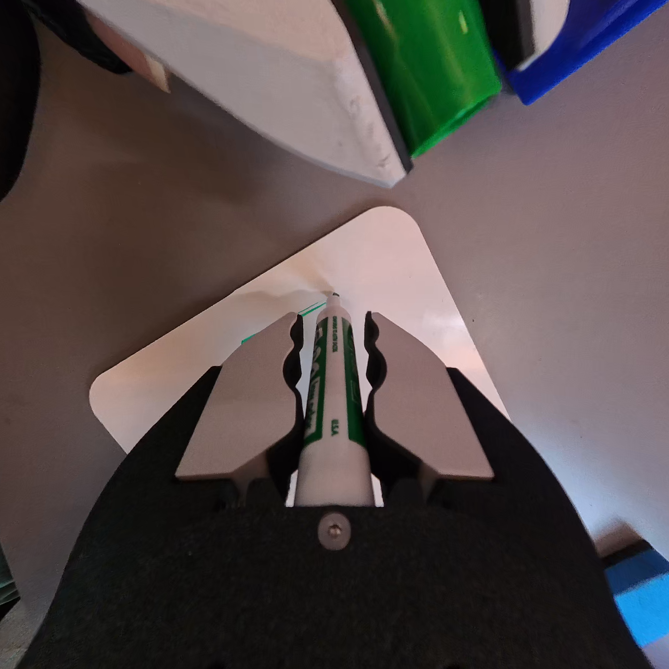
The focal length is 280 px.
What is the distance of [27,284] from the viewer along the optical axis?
6.54 inches

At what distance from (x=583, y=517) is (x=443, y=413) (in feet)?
0.699

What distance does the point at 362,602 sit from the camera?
42 millimetres

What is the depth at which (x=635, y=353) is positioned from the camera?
169 mm

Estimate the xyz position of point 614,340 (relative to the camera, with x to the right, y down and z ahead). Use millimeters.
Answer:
(167, 4, 168)

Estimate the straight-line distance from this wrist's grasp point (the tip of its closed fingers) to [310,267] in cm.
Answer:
3.7

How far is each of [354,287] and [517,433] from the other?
112 millimetres

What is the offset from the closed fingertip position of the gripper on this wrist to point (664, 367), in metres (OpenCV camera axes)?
(0.201, 0.028, 0.027)

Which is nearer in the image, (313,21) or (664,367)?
(313,21)

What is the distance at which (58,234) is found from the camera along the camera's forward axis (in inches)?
6.30

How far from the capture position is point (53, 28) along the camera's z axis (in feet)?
0.185

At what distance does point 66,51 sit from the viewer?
0.141 meters

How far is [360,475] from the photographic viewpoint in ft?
0.208

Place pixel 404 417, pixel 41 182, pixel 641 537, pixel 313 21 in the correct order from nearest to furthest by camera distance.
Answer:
1. pixel 313 21
2. pixel 404 417
3. pixel 41 182
4. pixel 641 537

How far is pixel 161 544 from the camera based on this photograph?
4.8 centimetres

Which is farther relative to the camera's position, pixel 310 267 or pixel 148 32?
pixel 310 267

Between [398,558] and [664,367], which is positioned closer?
[398,558]

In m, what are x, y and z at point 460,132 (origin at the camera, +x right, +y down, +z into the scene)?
(0.066, -0.105, 0.146)

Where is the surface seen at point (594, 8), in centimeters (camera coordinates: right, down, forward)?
(8.6, -10.8, 9.3)

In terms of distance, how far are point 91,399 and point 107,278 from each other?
0.261 ft

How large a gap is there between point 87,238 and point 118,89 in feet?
0.258

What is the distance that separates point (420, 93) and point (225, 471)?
0.258 ft

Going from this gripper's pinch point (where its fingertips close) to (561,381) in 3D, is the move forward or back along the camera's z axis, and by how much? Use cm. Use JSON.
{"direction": "forward", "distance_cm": 3.0}

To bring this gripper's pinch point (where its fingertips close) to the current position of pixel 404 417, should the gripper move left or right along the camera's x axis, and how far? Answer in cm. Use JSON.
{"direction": "right", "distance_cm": 1.9}

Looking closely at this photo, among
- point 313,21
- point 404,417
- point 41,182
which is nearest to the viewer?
point 313,21

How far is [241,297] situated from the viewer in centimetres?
16.6

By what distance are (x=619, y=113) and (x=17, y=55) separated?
298mm
